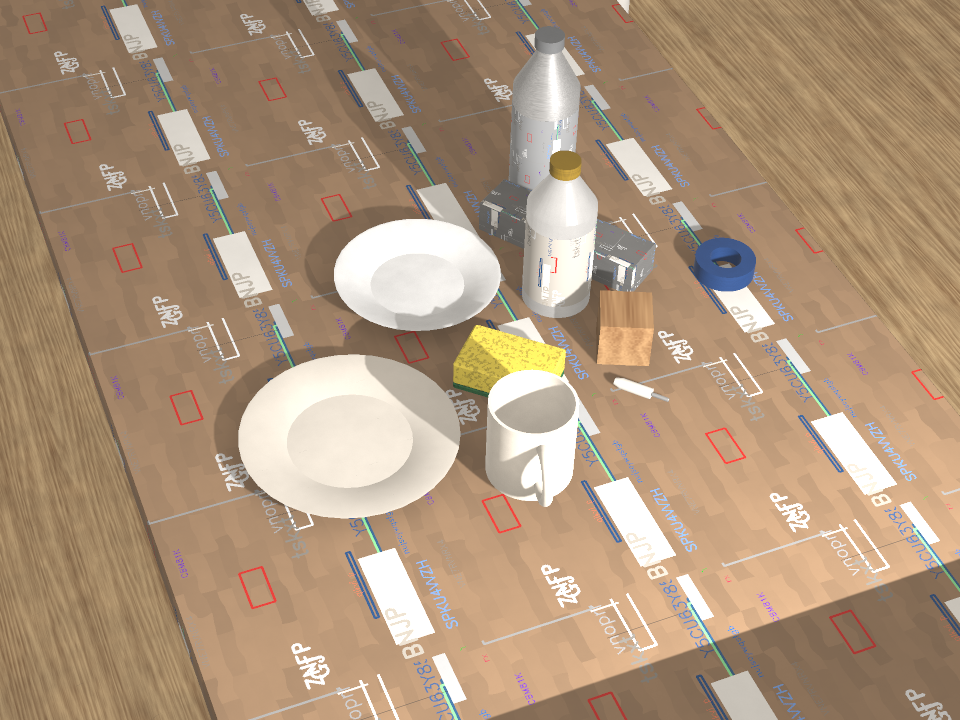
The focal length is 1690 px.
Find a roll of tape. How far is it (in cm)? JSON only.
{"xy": [721, 274], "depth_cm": 171.6}
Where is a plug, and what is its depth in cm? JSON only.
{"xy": [637, 389], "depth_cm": 161.2}
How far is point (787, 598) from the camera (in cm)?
145.3
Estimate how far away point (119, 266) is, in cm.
173.1
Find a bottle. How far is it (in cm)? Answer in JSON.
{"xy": [559, 240], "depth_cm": 162.0}
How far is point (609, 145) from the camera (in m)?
1.89
